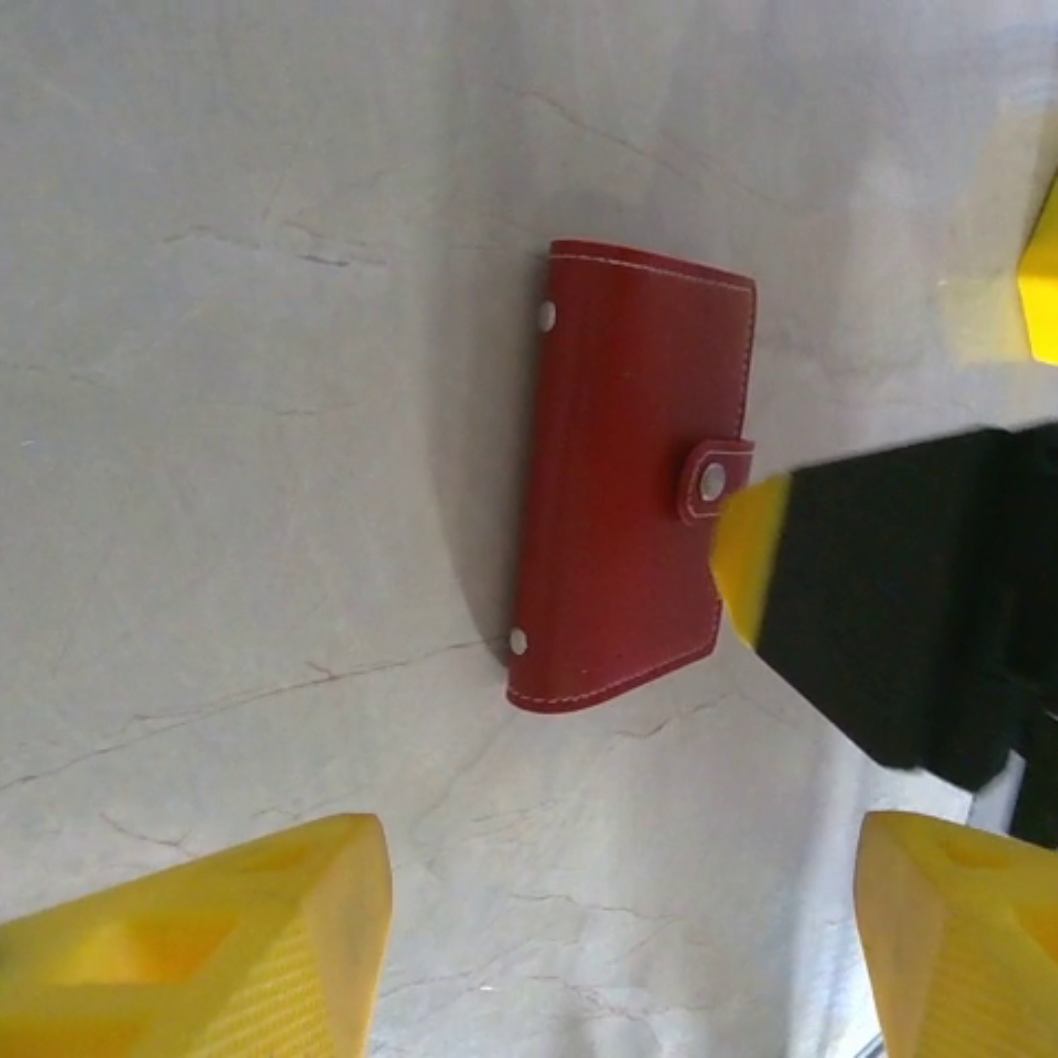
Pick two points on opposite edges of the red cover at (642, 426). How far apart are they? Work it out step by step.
Real size ≈ 10.4 cm
Edge pixels: (617, 694), (658, 257)
Size in the image = √((658 - 617)² + (694 - 257)²) = 439 px
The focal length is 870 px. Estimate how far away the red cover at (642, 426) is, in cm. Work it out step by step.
Distance = focal length × real size / size in the image = 870 × 10.4 / 439 = 20.6 cm
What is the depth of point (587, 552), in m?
0.195
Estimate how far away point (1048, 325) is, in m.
0.464
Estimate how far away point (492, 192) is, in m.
0.177
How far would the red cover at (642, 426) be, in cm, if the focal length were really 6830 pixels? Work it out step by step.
Distance = focal length × real size / size in the image = 6830 × 10.4 / 439 = 161.8 cm
